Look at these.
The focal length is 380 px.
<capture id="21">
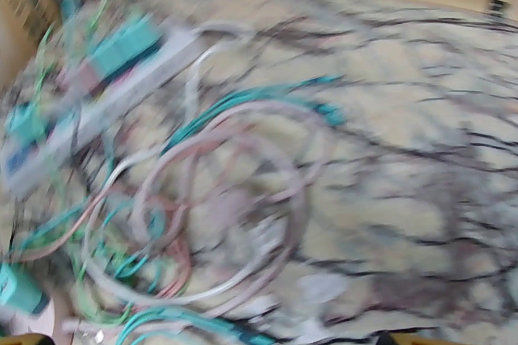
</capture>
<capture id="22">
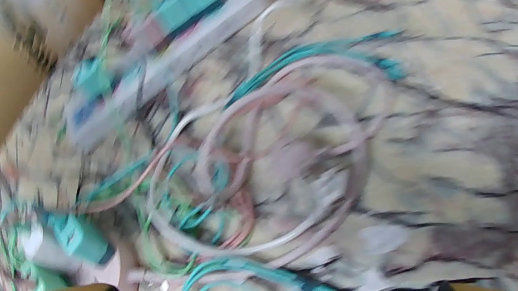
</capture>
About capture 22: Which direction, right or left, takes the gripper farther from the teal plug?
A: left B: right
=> B
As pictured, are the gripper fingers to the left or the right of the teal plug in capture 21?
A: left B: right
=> B
